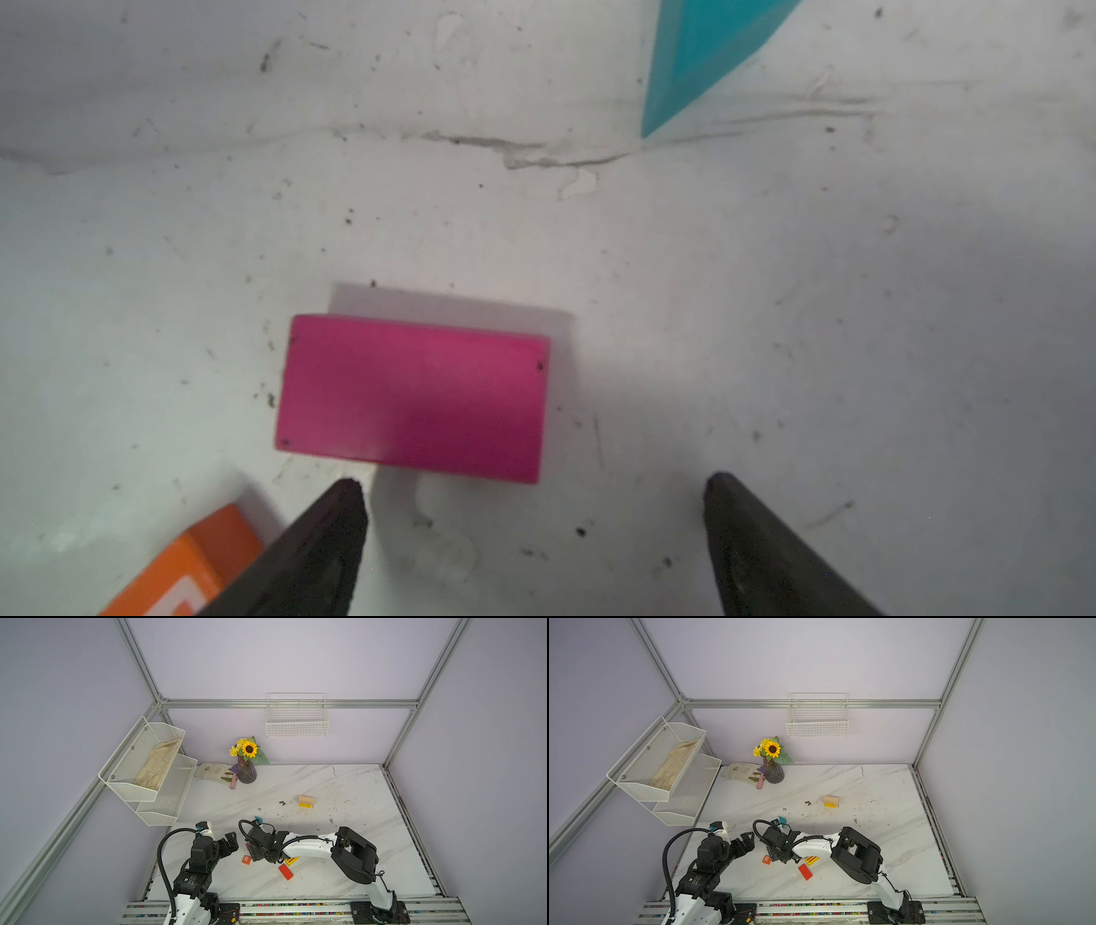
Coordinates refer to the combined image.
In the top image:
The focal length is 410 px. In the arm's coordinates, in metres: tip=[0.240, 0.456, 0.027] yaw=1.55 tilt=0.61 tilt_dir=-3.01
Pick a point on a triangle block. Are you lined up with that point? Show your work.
Triangle block: pixel (730, 4)
Where the gripper would land if lowered vertically: (527, 484)
Gap right in the image ~ 0.042 m
Gap up in the image ~ 0.094 m
Image right, in the arm's axes = (cos(yaw), sin(yaw)) = (cos(1.55), sin(1.55)) = (0.021, 1.000)
Image up, in the arm's axes = (-sin(yaw), cos(yaw)) = (-1.000, 0.021)
Move = gap right * image right + gap up * image up = 0.042 * (0.021, 1.000) + 0.094 * (-1.000, 0.021) = (-0.093, 0.044) m
Goal = tip + move = (0.240, 0.456) + (-0.093, 0.044) = (0.147, 0.500) m
Distance to move = sqrt((-0.093)**2 + 0.044**2) = 0.103 m
Lined up (within 0.02 m)? 0.103 >= 0.02, so no
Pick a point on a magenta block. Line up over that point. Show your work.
Magenta block: pixel (413, 398)
Where the gripper would land if lowered vertically: (527, 484)
Gap right in the image ~ -0.024 m
Gap up in the image ~ 0.021 m
Image right, in the arm's axes = (cos(yaw), sin(yaw)) = (cos(1.55), sin(1.55)) = (0.021, 1.000)
Image up, in the arm's axes = (-sin(yaw), cos(yaw)) = (-1.000, 0.021)
Move = gap right * image right + gap up * image up = -0.024 * (0.021, 1.000) + 0.021 * (-1.000, 0.021) = (-0.022, -0.024) m
Goal = tip + move = (0.240, 0.456) + (-0.022, -0.024) = (0.218, 0.432) m
Distance to move = sqrt((-0.022)**2 + (-0.024)**2) = 0.033 m
Lined up before the move (within 0.02 m)? 0.033 >= 0.02, so no
